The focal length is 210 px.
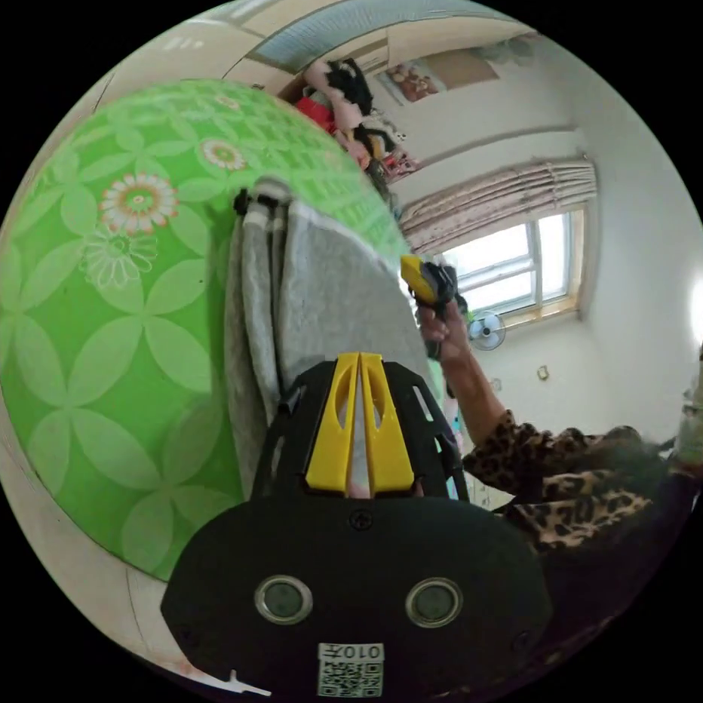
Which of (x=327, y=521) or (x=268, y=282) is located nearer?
(x=327, y=521)

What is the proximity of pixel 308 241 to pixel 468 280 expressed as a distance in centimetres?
370.9

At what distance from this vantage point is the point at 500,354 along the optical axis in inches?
127.19

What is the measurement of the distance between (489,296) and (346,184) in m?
3.723

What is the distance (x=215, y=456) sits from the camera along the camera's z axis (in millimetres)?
137

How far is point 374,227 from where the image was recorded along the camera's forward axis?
641 mm

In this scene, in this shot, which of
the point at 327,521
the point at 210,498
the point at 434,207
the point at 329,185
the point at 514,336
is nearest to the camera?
the point at 327,521

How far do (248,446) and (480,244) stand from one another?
11.651ft

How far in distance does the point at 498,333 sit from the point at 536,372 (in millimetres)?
1077

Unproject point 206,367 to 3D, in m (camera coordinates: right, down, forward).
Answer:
(-0.121, 0.013, 0.152)

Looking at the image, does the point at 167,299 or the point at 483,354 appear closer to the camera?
the point at 167,299

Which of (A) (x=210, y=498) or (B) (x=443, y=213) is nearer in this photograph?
(A) (x=210, y=498)

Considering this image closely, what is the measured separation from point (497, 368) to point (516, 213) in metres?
2.481

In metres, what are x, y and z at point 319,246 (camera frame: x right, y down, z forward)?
(-0.037, -0.121, 0.226)

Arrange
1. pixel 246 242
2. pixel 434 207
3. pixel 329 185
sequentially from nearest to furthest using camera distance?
pixel 246 242 → pixel 329 185 → pixel 434 207

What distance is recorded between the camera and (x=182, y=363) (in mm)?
136

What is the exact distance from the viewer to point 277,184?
19.7 centimetres

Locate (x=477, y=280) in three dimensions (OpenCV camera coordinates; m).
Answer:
(2.118, -1.200, 3.073)

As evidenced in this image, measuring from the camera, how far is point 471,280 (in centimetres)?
311.2

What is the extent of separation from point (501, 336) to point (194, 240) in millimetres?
3456

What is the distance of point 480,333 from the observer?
2815mm

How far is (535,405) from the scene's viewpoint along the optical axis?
2453 millimetres

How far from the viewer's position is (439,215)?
194.6 cm
